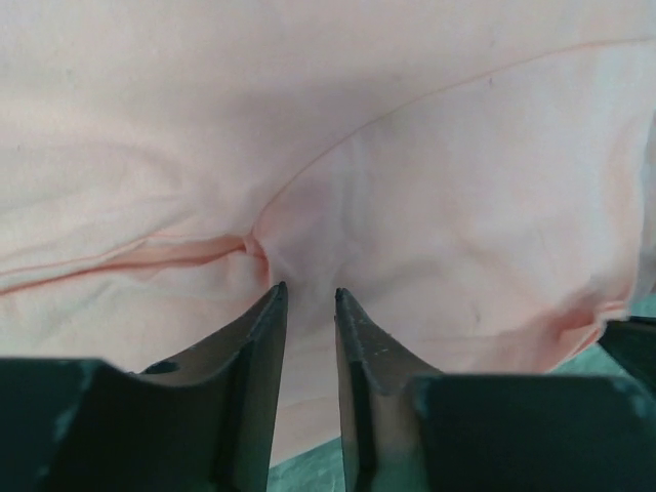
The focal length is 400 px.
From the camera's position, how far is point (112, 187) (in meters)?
0.145

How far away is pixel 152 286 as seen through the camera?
15.2 cm

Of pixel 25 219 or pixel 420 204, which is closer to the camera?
pixel 25 219

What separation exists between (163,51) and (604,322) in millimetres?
230

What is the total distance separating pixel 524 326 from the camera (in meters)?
0.212

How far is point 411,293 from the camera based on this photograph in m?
0.188

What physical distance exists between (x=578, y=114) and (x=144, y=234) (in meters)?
0.204

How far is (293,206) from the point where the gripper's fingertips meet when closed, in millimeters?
38

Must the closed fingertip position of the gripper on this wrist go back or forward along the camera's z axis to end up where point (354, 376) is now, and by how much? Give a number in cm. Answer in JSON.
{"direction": "back", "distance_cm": 7.6}

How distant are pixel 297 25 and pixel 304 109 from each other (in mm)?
30

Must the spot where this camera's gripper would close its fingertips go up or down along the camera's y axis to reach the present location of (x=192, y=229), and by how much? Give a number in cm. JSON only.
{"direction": "up", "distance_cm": 2.5}

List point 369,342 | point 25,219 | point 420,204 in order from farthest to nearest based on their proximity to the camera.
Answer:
point 420,204 > point 25,219 > point 369,342

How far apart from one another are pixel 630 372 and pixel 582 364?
81mm

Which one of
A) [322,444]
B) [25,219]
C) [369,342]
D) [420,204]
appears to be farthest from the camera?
[322,444]

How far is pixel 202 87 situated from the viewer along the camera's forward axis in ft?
0.479

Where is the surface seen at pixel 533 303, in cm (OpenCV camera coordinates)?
(10.9, 2.9, 21.1)

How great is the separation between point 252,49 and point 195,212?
2.55 inches

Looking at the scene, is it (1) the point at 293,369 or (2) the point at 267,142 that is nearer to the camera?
(2) the point at 267,142

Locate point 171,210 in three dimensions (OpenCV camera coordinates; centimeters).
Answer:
(-5.9, -1.5, 15.3)

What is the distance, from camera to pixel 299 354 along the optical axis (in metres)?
0.177

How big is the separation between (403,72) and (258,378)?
135 millimetres

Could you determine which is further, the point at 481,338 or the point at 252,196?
the point at 481,338

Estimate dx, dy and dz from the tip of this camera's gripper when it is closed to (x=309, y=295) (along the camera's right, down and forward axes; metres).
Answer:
(-0.001, 0.002, 0.019)

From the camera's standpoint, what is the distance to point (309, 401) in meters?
0.189

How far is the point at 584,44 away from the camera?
0.185 metres

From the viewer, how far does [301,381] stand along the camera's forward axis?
183 mm

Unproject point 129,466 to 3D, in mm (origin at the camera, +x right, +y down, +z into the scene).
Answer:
(-21, 23, 43)
